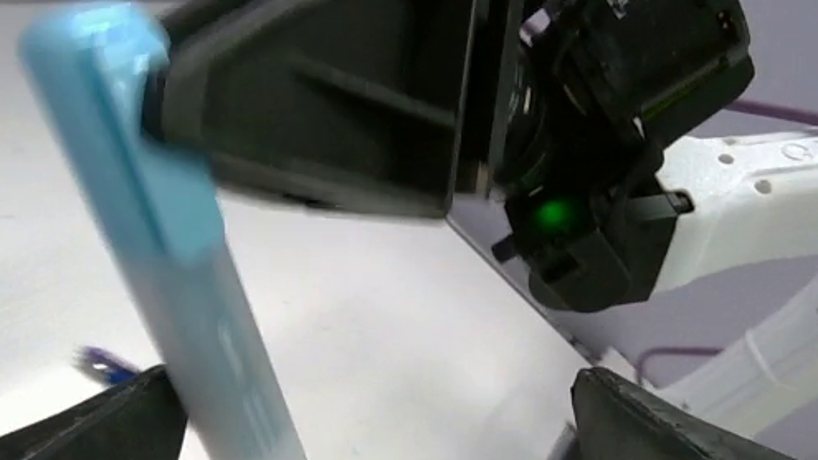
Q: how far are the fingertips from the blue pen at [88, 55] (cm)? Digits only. 8.6
